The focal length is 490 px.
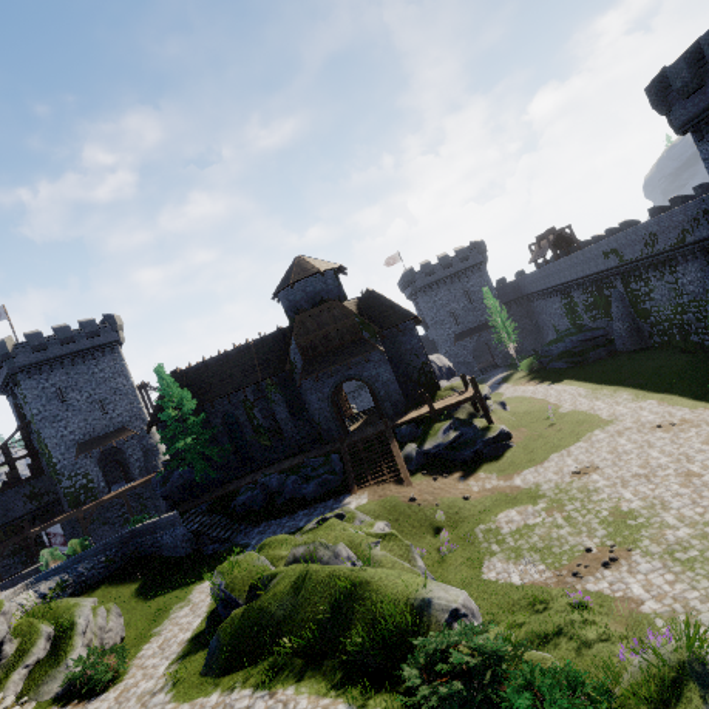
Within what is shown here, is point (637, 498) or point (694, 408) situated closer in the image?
point (637, 498)

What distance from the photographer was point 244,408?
37.0m

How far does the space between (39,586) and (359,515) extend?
17690 mm

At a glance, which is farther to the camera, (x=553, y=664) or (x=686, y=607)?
(x=686, y=607)

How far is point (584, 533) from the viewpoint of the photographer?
18608 mm

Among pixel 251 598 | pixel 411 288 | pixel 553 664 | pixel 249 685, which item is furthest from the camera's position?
pixel 411 288

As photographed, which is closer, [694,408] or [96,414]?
[694,408]

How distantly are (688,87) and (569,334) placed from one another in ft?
96.6

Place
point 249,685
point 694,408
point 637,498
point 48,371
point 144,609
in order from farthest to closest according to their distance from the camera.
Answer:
point 48,371, point 694,408, point 144,609, point 637,498, point 249,685

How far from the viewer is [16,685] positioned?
1523 cm

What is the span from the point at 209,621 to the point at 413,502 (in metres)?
11.6

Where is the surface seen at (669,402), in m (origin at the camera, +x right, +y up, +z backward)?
(17.53, -2.67, -28.70)

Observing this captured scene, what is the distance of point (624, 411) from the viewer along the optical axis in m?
30.1

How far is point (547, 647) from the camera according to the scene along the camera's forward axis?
13.0 meters

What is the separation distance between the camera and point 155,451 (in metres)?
51.0

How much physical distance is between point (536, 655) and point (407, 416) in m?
22.4

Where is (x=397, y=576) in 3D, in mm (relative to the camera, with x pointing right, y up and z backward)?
(1114, -5922, -13347)

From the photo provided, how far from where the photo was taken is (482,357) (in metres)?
76.9

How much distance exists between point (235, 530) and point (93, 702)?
1466 cm

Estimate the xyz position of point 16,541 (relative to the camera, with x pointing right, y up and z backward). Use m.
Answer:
(-28.69, -15.82, -40.60)

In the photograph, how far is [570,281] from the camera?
5480 cm

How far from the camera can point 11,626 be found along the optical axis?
55.4ft

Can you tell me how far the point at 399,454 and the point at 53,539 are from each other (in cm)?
3265
